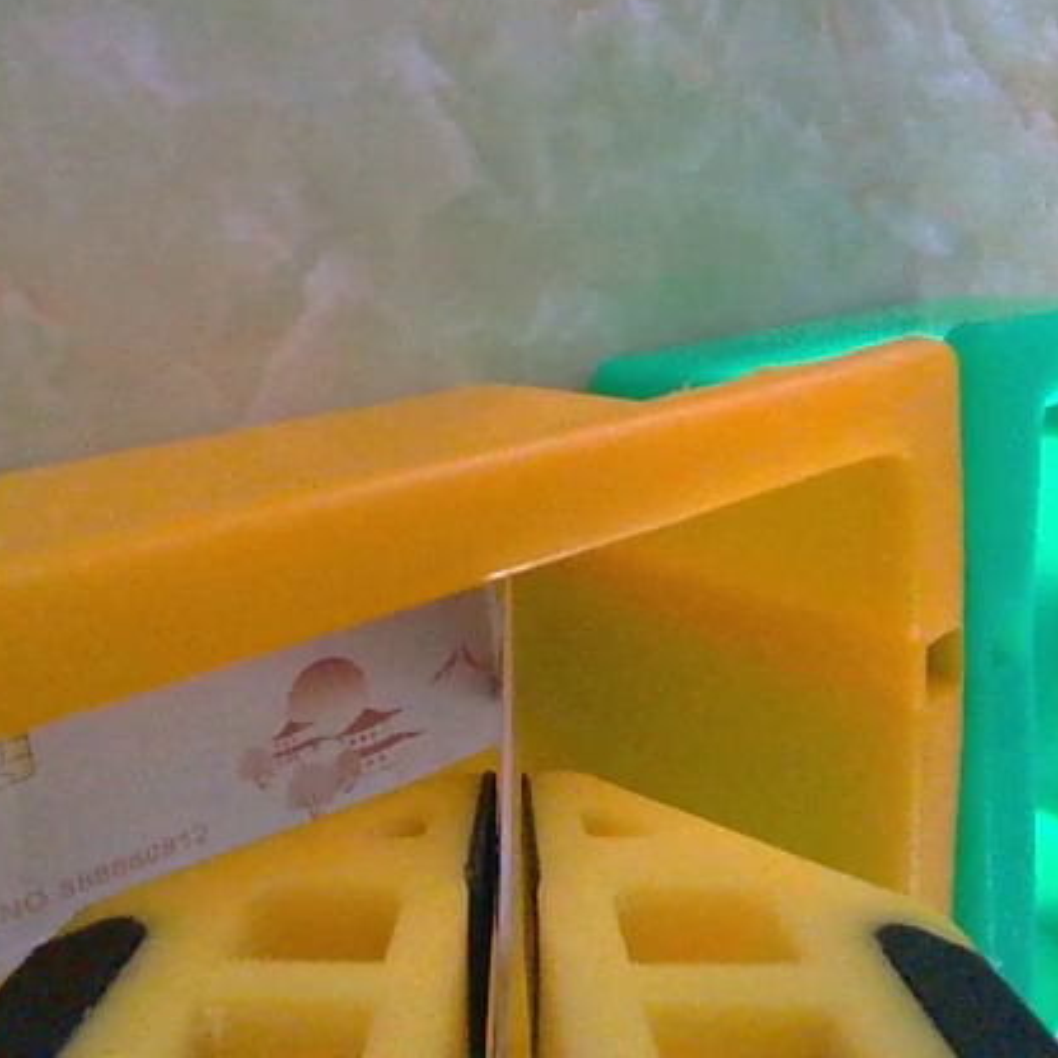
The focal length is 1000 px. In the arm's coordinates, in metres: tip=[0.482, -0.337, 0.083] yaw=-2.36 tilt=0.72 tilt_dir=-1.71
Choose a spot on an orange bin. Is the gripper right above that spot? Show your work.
Orange bin: pixel (319, 525)
Spot straight below the gripper: (284, 623)
Gap right in the picture ≈ -0.026 m (measured in the arm's xy plane; from this camera angle, the point appears right of the landing spot)
Gap up in the picture ≈ 0.027 m
Picture right, in the arm's axes = (cos(yaw), sin(yaw)) = (cos(-2.36), sin(-2.36)) = (-0.710, -0.704)
Picture up, in the arm's axes = (-sin(yaw), cos(yaw)) = (0.704, -0.710)
Move = gap right × picture right + gap up × picture up = -0.026 × (-0.710, -0.704) + 0.027 × (0.704, -0.710) = (0.037, -0.001) m
Target = tip + move = (0.482, -0.337) + (0.037, -0.001) = (0.519, -0.338) m
Length of the move = √(0.037² + (-0.001)²) = 0.037 m
Lined up (within 0.02 m)? 0.037 ≥ 0.02, so no
